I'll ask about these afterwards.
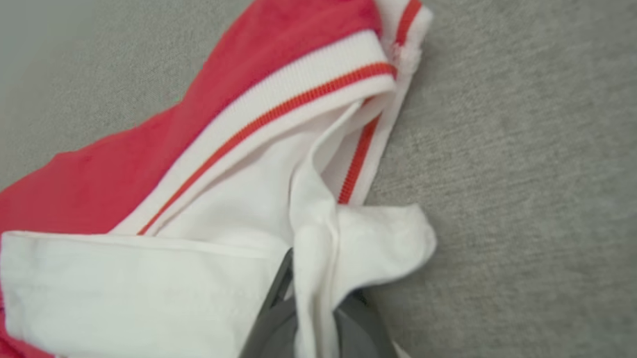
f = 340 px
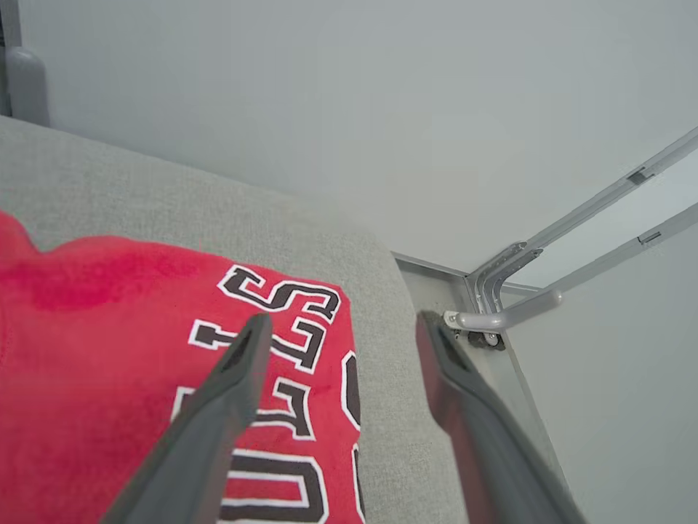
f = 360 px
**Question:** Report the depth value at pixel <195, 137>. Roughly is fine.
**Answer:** 55 cm

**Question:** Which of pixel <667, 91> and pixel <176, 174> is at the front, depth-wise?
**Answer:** pixel <176, 174>

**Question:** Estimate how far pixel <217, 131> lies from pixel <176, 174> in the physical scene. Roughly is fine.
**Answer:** 31 cm

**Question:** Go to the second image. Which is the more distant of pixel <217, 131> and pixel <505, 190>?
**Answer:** pixel <505, 190>

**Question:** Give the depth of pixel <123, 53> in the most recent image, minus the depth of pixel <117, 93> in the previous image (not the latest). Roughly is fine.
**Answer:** 27 cm

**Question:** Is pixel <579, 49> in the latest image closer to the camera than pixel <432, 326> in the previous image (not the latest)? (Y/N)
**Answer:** N

